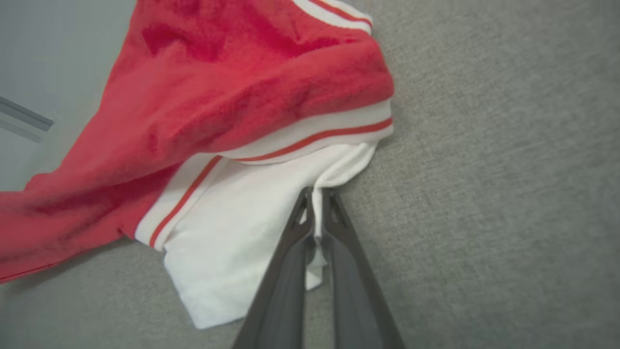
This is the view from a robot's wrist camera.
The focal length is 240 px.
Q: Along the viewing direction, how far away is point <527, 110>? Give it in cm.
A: The distance between the lens and point <527, 110> is 8.3 cm.
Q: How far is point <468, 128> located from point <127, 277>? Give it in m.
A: From point <468, 128> to point <127, 277> it is 0.213 m.
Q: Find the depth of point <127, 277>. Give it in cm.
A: The distance between the lens and point <127, 277> is 15.5 cm.
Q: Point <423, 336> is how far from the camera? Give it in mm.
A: Point <423, 336> lies at roughly 82 mm from the camera.
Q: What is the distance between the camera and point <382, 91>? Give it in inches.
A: The z-distance from the camera to point <382, 91> is 3.7 in.
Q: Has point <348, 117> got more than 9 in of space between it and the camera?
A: No.
